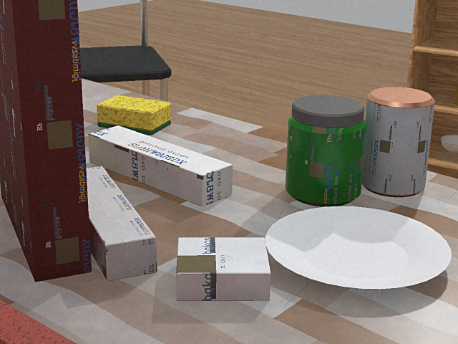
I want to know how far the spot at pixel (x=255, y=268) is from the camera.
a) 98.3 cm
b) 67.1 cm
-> b)
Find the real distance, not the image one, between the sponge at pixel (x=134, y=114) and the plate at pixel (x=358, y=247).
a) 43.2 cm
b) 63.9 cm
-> a)
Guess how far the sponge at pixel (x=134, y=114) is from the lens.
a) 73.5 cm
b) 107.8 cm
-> b)
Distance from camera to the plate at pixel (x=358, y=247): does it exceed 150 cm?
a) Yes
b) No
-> b)
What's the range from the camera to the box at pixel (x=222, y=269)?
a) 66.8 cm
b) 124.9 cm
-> a)
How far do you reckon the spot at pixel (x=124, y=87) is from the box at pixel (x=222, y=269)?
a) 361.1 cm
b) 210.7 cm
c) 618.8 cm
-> a)
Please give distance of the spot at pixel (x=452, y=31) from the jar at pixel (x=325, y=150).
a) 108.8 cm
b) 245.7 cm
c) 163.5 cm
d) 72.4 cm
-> c)
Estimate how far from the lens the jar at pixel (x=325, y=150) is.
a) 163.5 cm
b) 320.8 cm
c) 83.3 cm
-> c)
